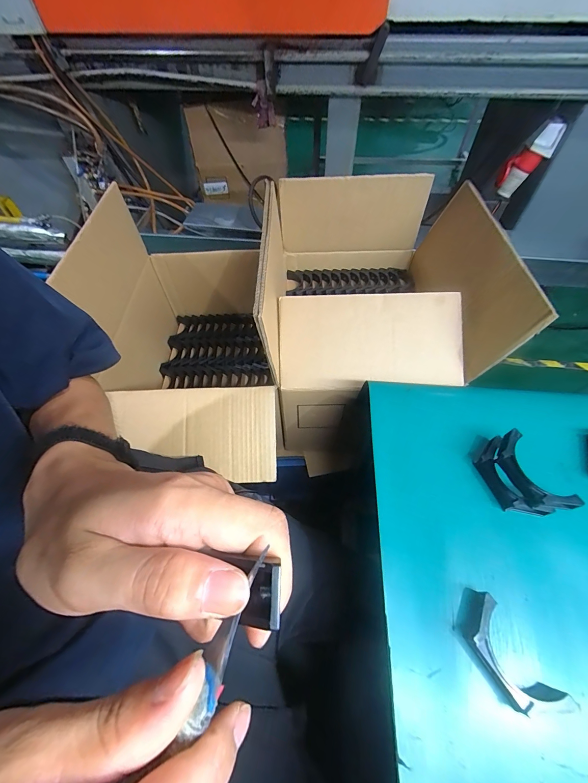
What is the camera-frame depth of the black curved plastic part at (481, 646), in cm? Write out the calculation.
Opposite edges: (464, 589), (564, 713)
Actual size across the line of sight ~ 14.1 cm
Size in the image = sqrt((564 - 464)**2 + (713 - 589)**2) = 159 px
Focal length ~ 310 px
Distance = focal length * actual size / size in the image = 310 * 14.1 / 159 = 27.5 cm
